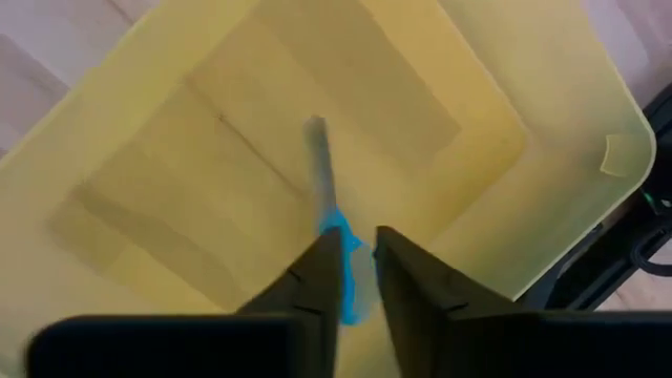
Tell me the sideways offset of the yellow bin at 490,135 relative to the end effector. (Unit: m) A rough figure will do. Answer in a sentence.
Taken left-right from the claw, the yellow bin at 490,135 is located 0.08 meters right.
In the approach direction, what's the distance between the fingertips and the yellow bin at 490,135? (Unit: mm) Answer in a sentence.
The forward offset of the yellow bin at 490,135 from the gripper's fingertips along the gripper's pointing direction is 108 millimeters.
